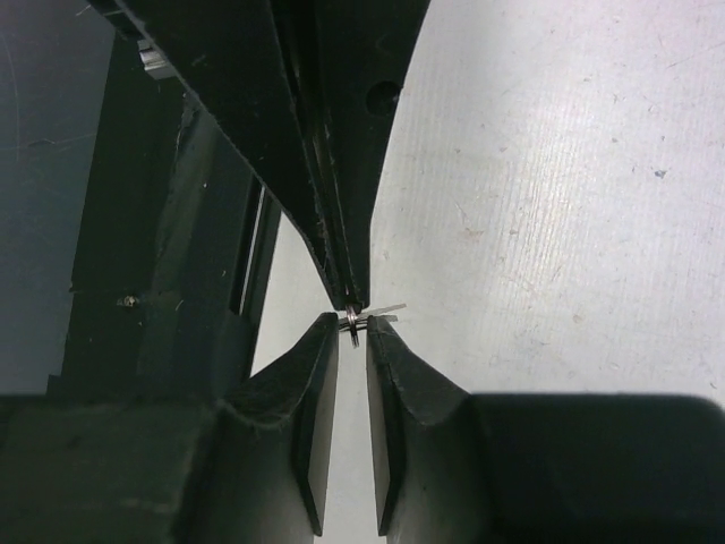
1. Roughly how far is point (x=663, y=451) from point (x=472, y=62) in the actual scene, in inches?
11.3 inches
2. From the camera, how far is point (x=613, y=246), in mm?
255 millimeters
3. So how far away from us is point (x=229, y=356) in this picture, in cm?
31.0 centimeters
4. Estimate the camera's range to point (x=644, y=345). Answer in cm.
24.9 centimeters
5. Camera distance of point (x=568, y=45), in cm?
26.3 centimeters
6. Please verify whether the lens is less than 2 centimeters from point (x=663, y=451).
Nope
